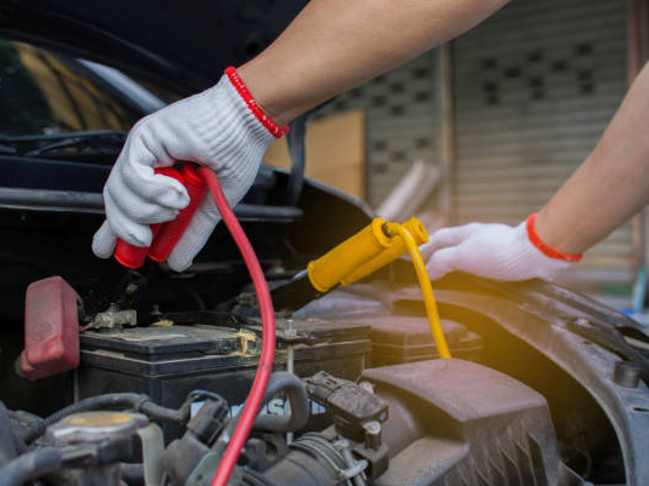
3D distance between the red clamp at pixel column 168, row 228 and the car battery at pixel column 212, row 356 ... 0.121 m
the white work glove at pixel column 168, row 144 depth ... 0.697 m
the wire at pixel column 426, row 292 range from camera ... 0.815 m
